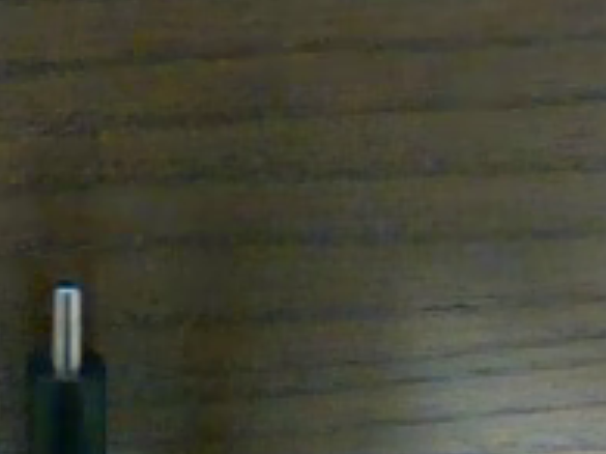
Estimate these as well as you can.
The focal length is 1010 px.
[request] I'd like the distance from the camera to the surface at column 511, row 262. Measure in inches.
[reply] 3.8
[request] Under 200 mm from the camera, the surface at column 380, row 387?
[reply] yes
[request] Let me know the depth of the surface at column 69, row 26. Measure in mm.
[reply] 81
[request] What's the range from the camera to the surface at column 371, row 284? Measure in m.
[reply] 0.093
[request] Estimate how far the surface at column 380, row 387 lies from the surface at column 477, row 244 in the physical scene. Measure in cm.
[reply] 1.5
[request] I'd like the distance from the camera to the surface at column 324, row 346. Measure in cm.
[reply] 9.3
